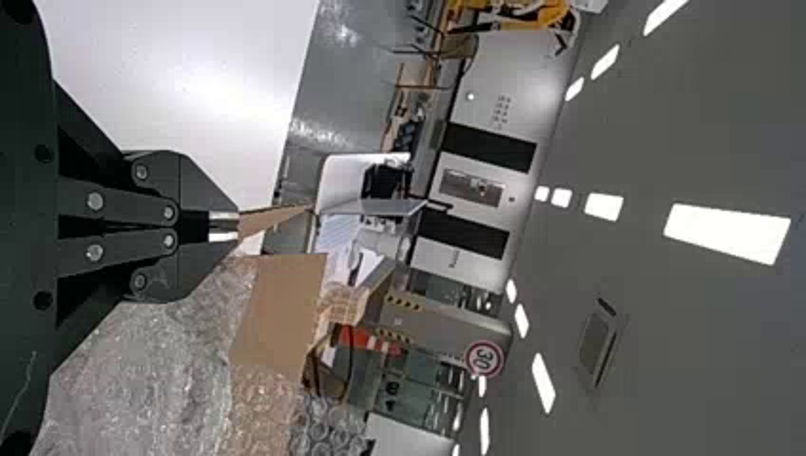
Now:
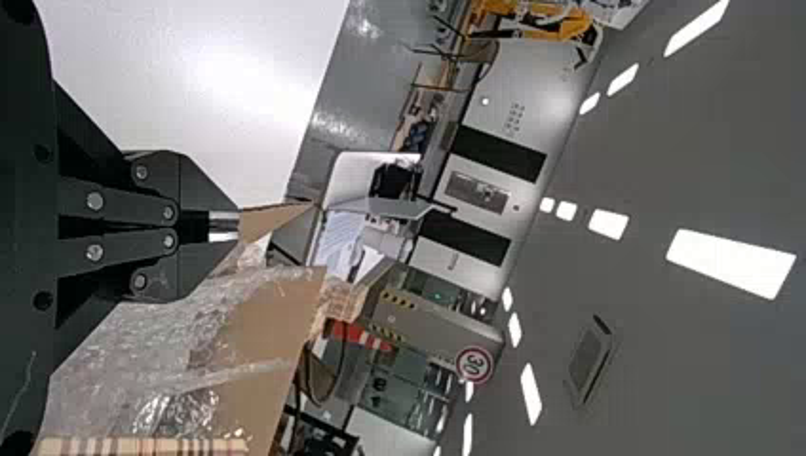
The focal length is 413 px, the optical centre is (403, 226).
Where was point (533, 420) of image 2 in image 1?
[547, 409]
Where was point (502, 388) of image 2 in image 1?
[514, 380]
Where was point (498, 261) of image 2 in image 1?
[499, 254]
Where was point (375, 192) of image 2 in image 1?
[367, 194]
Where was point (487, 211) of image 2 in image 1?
[483, 206]
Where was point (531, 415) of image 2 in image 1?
[545, 404]
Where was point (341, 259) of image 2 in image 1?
[339, 262]
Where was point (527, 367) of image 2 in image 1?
[537, 357]
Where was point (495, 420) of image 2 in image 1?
[510, 413]
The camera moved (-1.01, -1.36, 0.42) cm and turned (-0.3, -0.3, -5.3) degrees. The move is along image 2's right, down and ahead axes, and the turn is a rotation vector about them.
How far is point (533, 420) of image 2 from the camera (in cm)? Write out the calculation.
Same point in image 1: (547, 409)
Lens distortion: small
Without the rotation = (547, 409) rotated by (0.3, 0.3, 5.3) degrees = (532, 419)
Shift in x = 532 - 533 = -1 px, too small to triangulate
Depth: about 494.7 cm
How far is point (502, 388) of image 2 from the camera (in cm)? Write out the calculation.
Same point in image 1: (514, 380)
Lens distortion: small
Without the rotation = (514, 380) rotated by (0.3, 0.3, 5.3) degrees = (501, 387)
Shift in x = 501 - 502 = -1 px, too small to triangulate
Depth: about 687.3 cm
